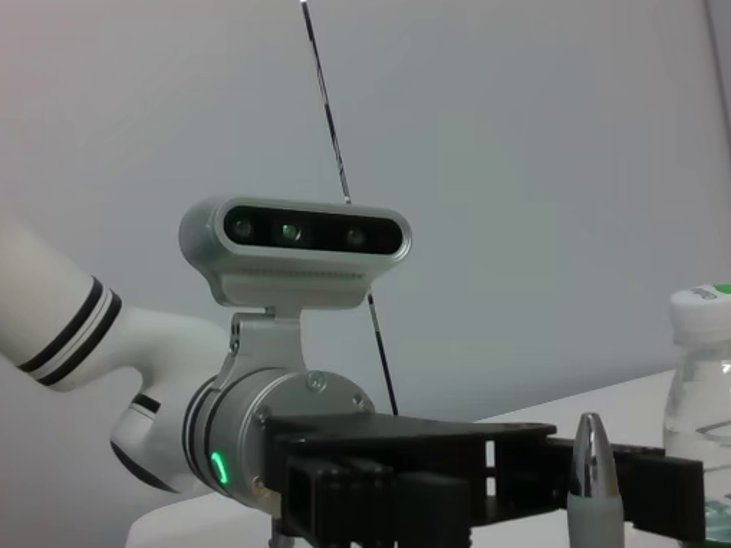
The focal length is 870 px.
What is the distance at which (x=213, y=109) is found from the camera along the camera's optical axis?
775mm

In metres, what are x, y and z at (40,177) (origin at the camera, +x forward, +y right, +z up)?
(0.760, -0.279, 0.083)

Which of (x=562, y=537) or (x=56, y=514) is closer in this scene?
(x=562, y=537)

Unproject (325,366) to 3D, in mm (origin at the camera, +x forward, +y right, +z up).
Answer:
(809, -37, -86)

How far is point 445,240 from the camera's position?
0.809m

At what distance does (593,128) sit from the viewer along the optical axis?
31.53 inches

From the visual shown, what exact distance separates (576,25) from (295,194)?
29.8cm

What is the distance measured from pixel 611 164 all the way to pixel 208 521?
1.556 ft

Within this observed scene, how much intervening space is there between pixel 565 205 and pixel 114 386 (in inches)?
17.15

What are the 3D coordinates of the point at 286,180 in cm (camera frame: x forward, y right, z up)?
(79.2, -7.2, 8.6)

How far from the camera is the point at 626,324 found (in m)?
0.823

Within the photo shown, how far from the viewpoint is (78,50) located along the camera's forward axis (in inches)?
29.73

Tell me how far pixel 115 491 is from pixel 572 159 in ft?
1.655

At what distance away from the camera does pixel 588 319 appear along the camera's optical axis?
821 mm

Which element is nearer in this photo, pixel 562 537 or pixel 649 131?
pixel 562 537

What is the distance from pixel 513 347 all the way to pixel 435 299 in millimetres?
88

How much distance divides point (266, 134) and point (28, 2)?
0.735 ft

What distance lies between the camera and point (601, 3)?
78.7 cm

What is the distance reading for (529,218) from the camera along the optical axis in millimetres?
809

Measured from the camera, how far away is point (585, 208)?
0.810 meters
